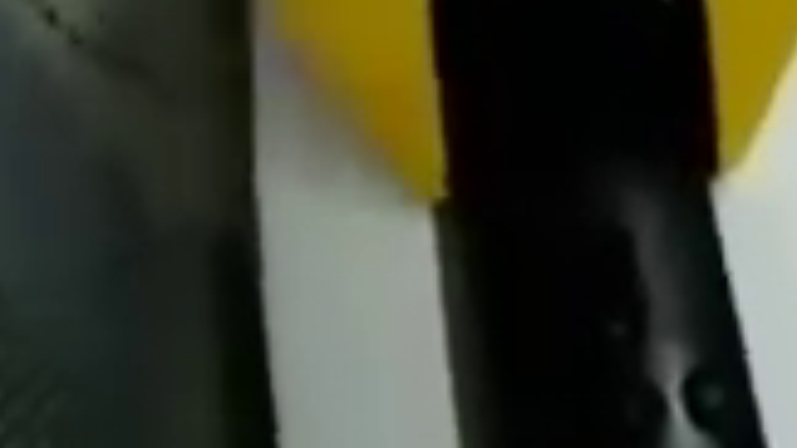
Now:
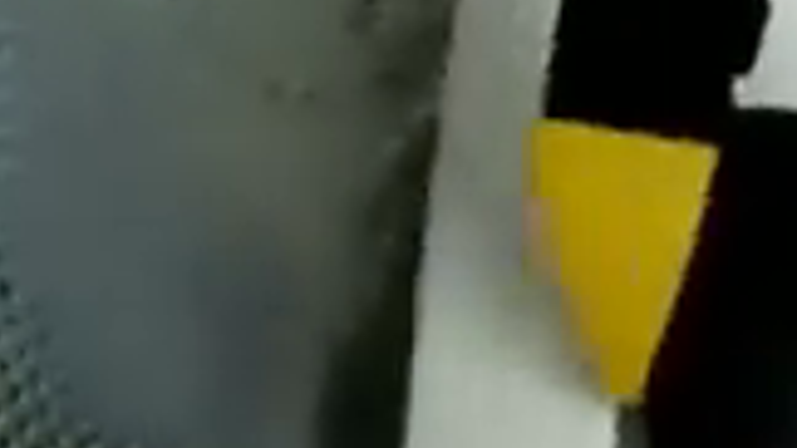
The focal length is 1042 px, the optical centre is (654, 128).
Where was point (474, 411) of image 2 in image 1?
[319, 252]
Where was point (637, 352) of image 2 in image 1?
[431, 150]
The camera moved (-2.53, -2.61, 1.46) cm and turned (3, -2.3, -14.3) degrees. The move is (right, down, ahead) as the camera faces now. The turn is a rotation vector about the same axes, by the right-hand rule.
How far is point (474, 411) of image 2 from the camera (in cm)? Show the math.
Same point in image 1: (319, 252)
Lens distortion: too large to triangulate
Depth by eye ≈ 14.5 cm
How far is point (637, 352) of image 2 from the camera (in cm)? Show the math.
Same point in image 1: (431, 150)
Lens distortion: small
With the camera's turn undone = (431, 150) rotated by (-3, 2.3, 14.3) degrees = (468, 153)
Parallax in y = 153 - 352 = -199 px
Pixels from centre = 153 - 128 = 25 px
Depth = (focal length · move down - pixels from centre · move ahead) / parallax = (1042 · (-2.61) - 25 · 1.46) / (-199) = (-2719.62 - 36.5) / (-199) = -2756.12 / (-199) = 13.8 cm
